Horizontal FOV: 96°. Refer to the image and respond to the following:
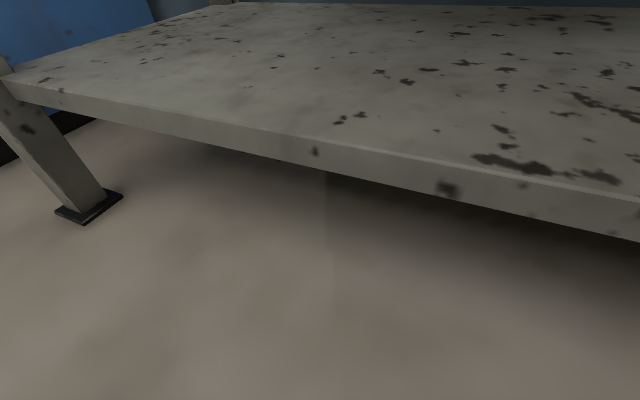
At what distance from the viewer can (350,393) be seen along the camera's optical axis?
0.290m

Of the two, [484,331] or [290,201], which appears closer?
[484,331]

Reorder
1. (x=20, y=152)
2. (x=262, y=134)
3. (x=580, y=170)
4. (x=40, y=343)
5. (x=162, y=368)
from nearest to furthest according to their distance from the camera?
(x=580, y=170)
(x=262, y=134)
(x=162, y=368)
(x=40, y=343)
(x=20, y=152)

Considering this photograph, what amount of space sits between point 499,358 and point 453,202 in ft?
0.789

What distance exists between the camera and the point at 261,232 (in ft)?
1.490

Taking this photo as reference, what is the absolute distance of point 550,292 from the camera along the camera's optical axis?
35.5 cm

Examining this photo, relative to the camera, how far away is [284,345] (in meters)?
0.327

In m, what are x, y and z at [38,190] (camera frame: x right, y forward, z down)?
(-0.556, 0.568, -0.019)

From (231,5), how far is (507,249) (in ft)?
2.412

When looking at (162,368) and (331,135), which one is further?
(162,368)

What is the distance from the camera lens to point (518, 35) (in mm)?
368

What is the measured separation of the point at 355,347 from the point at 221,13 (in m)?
0.657

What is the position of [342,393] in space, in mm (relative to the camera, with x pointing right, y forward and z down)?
(23, 290, 195)

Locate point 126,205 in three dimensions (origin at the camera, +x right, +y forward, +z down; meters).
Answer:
(-0.350, 0.520, 0.010)

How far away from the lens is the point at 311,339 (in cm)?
33.1

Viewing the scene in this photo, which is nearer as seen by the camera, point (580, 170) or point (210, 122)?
point (580, 170)

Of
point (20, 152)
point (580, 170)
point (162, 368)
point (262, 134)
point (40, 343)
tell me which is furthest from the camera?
point (20, 152)

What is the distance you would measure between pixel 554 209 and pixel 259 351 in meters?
0.306

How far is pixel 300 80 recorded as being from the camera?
0.298 meters

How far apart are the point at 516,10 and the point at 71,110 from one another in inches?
25.78

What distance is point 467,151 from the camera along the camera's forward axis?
0.623 ft

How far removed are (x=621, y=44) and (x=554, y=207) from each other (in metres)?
0.305

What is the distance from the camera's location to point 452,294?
0.361 metres
